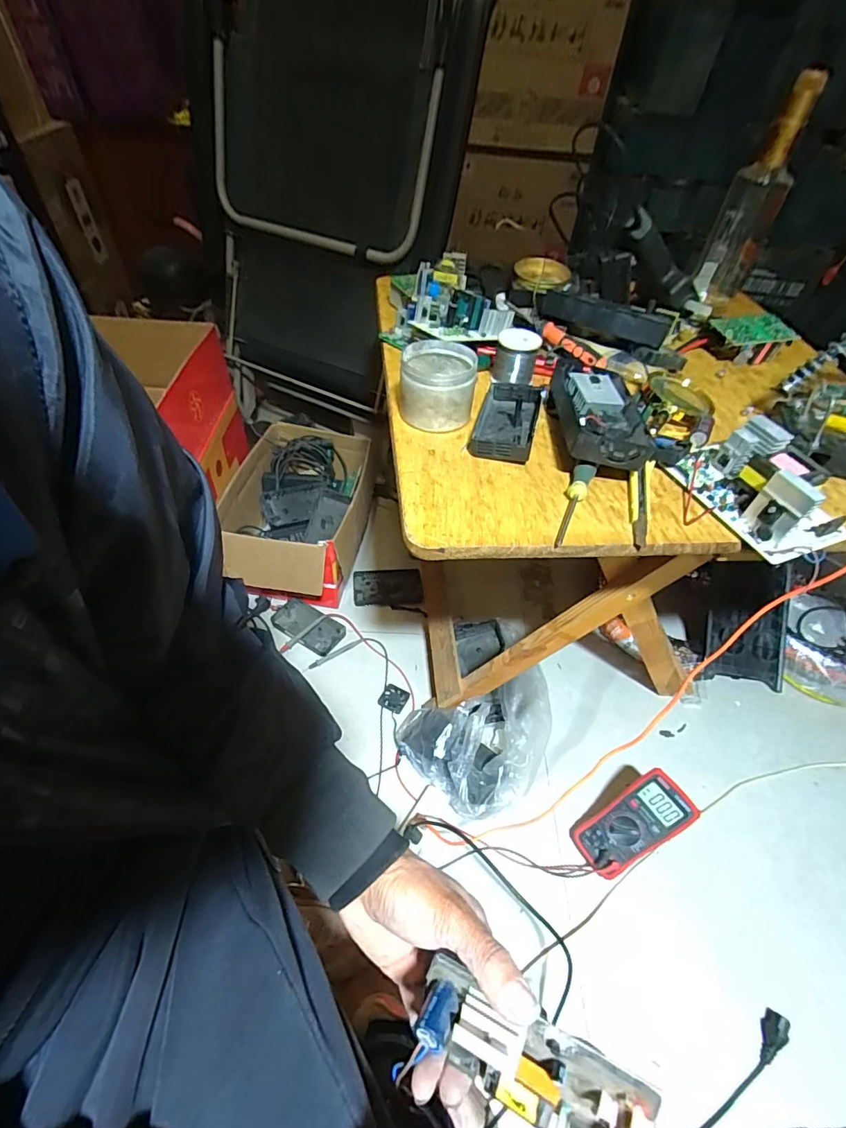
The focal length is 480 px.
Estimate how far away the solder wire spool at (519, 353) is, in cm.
59.1
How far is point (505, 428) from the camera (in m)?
0.525
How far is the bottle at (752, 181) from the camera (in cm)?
64.3
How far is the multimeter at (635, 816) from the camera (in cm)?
76.5
